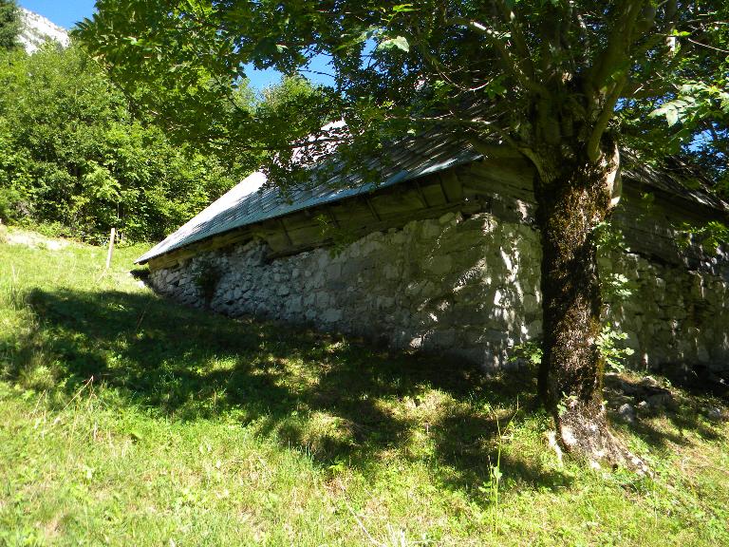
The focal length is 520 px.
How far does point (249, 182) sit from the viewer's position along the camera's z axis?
1353 cm

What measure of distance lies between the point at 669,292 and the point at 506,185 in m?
3.52

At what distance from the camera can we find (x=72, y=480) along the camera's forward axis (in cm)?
292

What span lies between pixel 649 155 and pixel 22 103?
58.8ft

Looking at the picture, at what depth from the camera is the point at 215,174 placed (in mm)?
19344

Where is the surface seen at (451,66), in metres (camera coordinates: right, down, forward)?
(0.94, -2.26, 5.70)

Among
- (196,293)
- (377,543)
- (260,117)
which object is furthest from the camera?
(196,293)

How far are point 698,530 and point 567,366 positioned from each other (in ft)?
4.15

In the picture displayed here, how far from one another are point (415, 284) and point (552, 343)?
261 cm

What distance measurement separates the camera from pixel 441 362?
5.82 m

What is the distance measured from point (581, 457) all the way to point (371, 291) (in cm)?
381

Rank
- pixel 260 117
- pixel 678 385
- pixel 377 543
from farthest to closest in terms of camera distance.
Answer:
pixel 678 385 > pixel 260 117 > pixel 377 543

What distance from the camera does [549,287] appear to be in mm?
4168

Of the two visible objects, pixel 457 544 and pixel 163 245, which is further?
pixel 163 245

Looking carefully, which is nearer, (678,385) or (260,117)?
(260,117)

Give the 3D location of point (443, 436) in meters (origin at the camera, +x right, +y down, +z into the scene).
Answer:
(0.63, 1.28, 4.13)

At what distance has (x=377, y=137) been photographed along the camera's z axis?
4422mm

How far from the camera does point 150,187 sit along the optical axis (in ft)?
58.4

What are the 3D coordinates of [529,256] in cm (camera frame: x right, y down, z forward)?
(195, -20, 620)

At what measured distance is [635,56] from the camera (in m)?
3.62

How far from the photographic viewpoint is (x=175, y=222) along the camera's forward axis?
713 inches

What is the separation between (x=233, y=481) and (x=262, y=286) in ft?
20.2

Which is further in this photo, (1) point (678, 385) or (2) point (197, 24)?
(1) point (678, 385)
